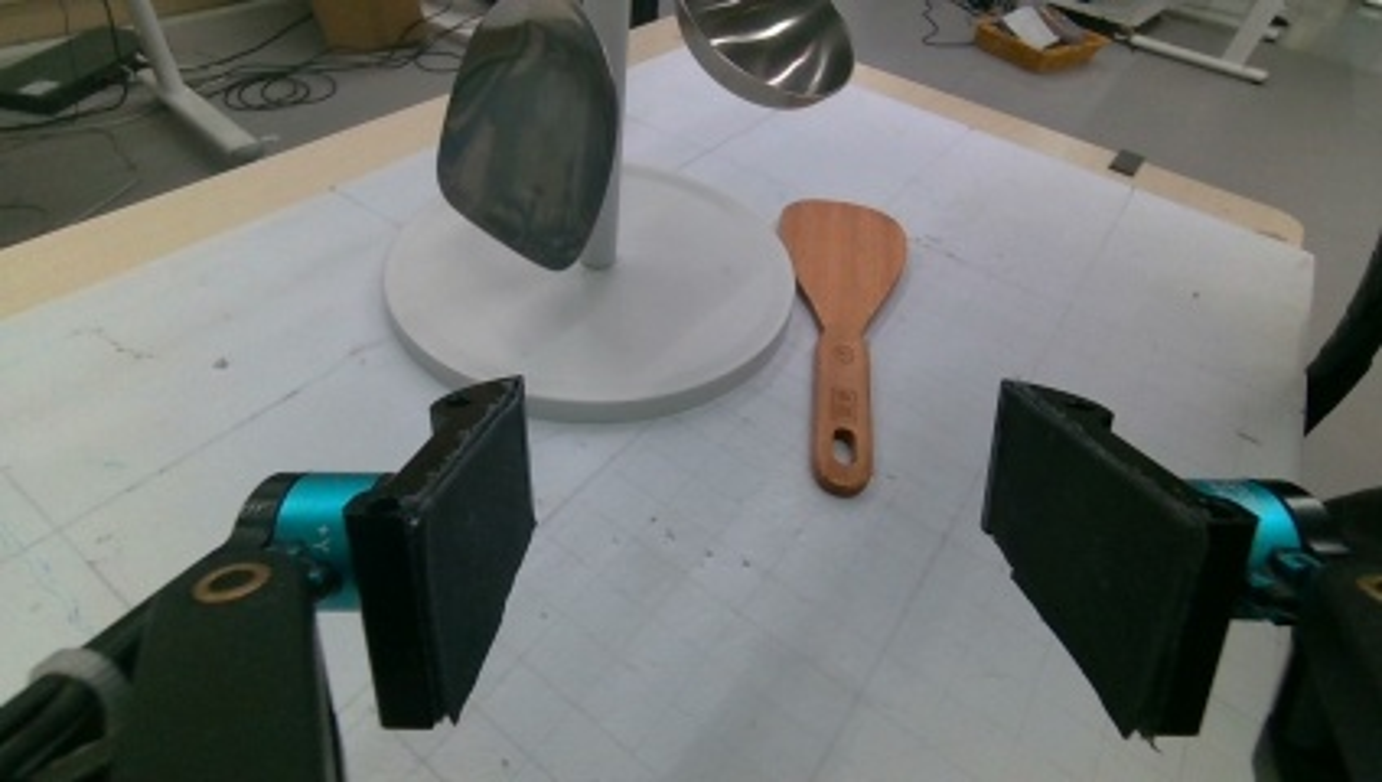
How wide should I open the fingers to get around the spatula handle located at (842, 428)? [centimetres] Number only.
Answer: 2.3
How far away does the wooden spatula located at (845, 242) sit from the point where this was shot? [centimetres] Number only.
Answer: 40.9
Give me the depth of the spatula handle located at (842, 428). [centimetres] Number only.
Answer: 30.5
